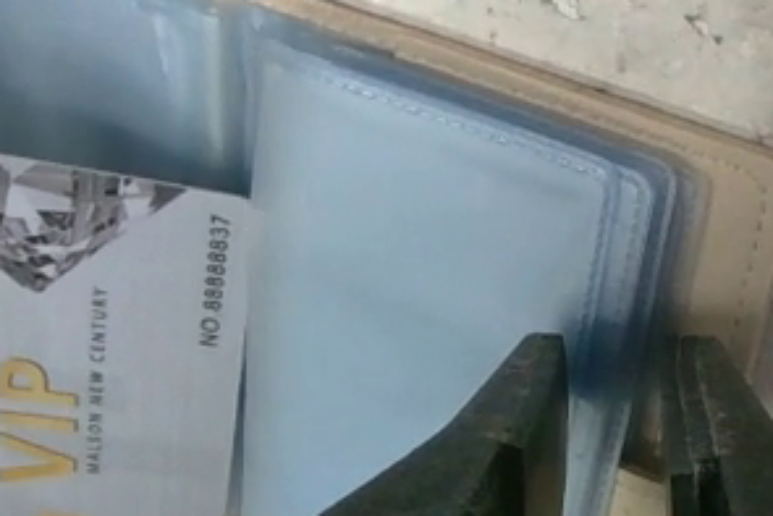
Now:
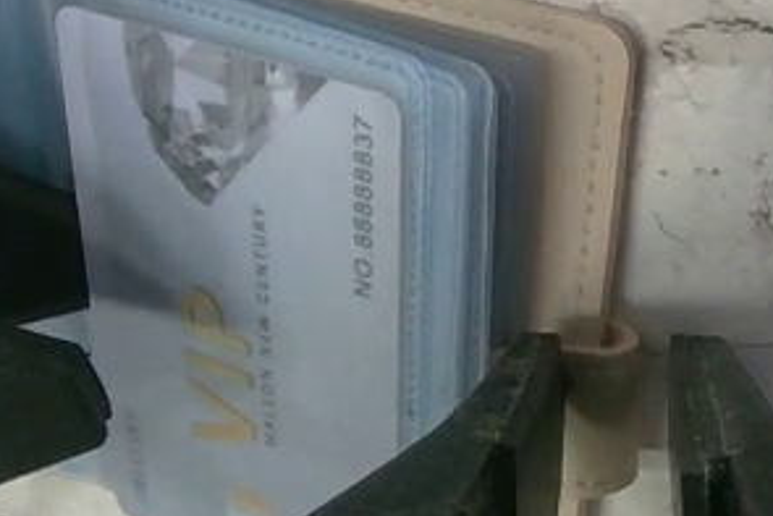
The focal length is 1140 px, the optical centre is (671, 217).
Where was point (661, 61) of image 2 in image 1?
out of view
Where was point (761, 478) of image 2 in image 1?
on the gripper
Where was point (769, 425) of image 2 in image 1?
on the gripper
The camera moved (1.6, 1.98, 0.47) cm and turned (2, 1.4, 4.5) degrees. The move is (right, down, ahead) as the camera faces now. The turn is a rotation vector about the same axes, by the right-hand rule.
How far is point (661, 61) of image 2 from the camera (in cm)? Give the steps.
Same point in image 1: out of view, so can't triangulate
Depth ≈ 13.7 cm
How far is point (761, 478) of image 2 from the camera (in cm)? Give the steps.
Same point in image 1: it moves with the camera, so can't triangulate
Depth ≈ 9.3 cm
